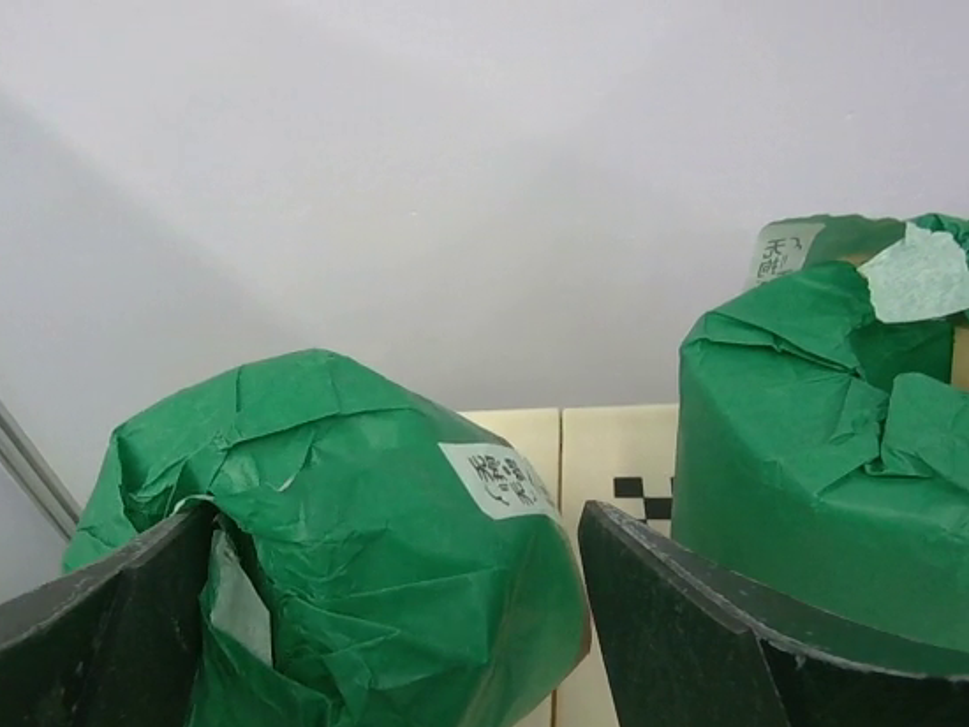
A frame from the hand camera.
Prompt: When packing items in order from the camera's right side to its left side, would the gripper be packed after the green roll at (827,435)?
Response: Yes

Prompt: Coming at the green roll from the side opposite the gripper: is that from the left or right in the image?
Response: Right

